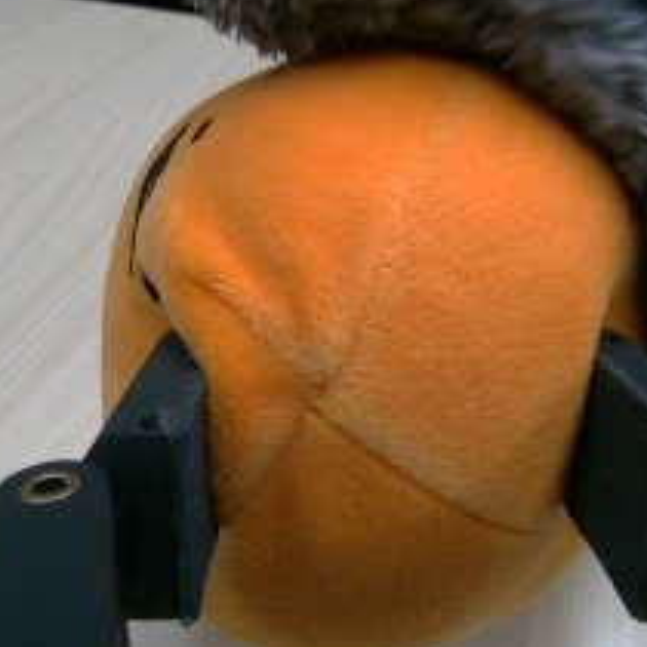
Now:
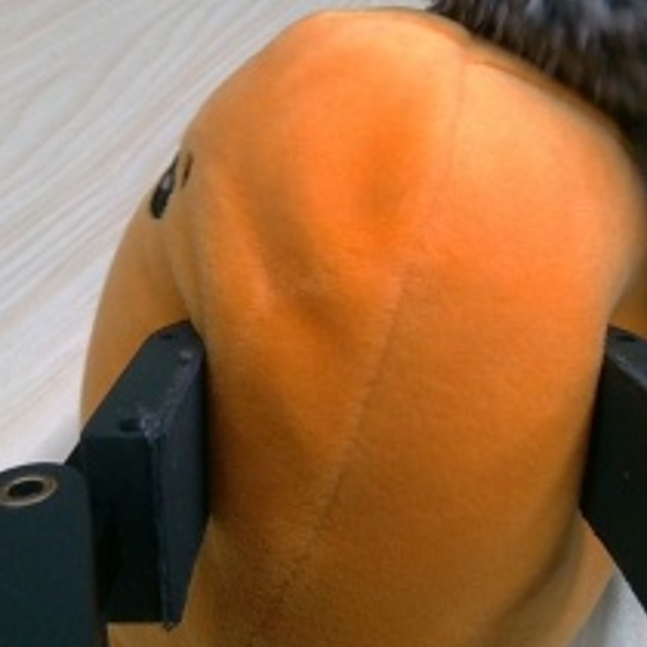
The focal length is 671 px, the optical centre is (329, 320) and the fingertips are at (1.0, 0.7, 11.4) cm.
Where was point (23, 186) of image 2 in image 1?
[10, 287]
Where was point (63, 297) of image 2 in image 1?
[52, 385]
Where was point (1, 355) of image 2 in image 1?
out of view
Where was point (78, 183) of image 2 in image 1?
[60, 276]
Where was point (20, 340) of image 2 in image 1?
[14, 432]
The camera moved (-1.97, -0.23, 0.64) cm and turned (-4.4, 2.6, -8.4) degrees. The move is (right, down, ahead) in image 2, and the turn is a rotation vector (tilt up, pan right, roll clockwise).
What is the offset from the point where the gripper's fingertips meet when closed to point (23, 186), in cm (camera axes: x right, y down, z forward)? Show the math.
Same point in image 1: (10, 287)
Lens distortion: small
Without the rotation = (10, 287) rotated by (4.4, -2.6, 8.4) degrees = (-19, 184)
Disparity in x = -19 − 23 = -42 px
Pixels from centre = -19 − 329 = -348 px
Depth = (focal length × move right − pixels from centre × move ahead) ÷ disparity = (671 × (-1.97) − (-348) × 0.64) ÷ (-42) = (-1321.87 − (-222.72)) ÷ (-42) = -1099.15 ÷ (-42) = 26.2 cm
Right of the camera ≈ -12.1 cm
Down from the camera ≈ -5.3 cm
Offset = (right, down, depth) − fingertips = (-12.1, -5.3, 26.2) − (1.0, 0.7, 11.4) = (-13.1, -6.0, 14.8) cm
Would the fingertips close on that exact spot? no
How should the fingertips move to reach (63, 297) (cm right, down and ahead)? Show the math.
Same point in image 1: (52, 385)
Lens distortion: small
Without the rotation = (52, 385) rotated by (4.4, -2.6, 8.4) degrees = (13, 290)
Disparity in x = 13 − 63 = -50 px
Pixels from centre = 13 − 329 = -316 px
Depth = (focal length × move right − pixels from centre × move ahead) ÷ disparity = (671 × (-1.97) − (-316) × 0.64) ÷ (-50) = (-1321.87 − (-202.24)) ÷ (-50) = -1119.63 ÷ (-50) = 22.4 cm
Right of the camera = (x − centre x) × depth ÷ focal length = (63 − 329) × 22.4 ÷ 671 = -8.9 cm
Down from the camera = (y − centre y) × depth ÷ focal length = (297 − 320) × 22.4 ÷ 671 = -0.8 cm
Offset = (right, down, depth) − fingertips = (-8.9, -0.8, 22.4) − (1.0, 0.7, 11.4) = (-9.9, -1.5, 11.0) cm
Would the fingertips close on that exact spot? no
